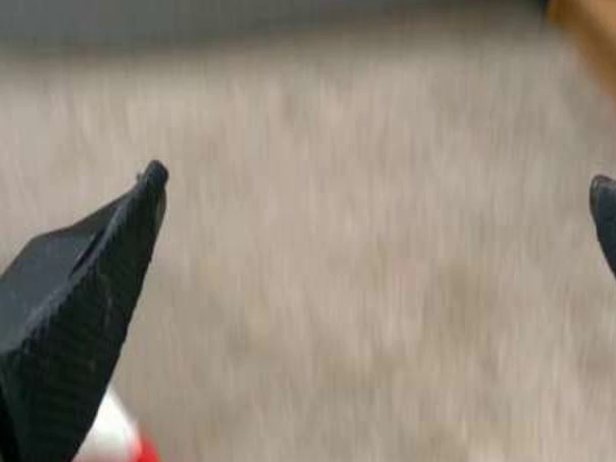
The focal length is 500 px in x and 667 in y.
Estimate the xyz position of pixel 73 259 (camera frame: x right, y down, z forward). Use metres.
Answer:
(-0.042, 0.004, 0.093)

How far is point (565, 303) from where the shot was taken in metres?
0.379

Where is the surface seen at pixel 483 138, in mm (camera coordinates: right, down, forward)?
(177, -70, 483)

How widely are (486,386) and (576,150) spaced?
0.847 feet

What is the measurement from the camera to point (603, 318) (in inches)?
14.75

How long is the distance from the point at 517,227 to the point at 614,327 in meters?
0.095

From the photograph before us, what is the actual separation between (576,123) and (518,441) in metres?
0.311

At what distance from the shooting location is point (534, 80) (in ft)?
1.791

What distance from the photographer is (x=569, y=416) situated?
328 millimetres

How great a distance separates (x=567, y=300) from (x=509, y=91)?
0.218m

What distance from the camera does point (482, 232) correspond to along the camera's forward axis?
0.413 meters

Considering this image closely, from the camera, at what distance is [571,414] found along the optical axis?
0.329m

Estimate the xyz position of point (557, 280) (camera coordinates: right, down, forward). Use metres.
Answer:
(0.203, 0.031, 0.391)

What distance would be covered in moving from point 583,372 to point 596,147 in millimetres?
227

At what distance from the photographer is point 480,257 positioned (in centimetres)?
39.7

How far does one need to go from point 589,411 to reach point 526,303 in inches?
2.84

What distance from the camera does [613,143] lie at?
500 millimetres

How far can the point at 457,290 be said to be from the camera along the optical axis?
378 millimetres
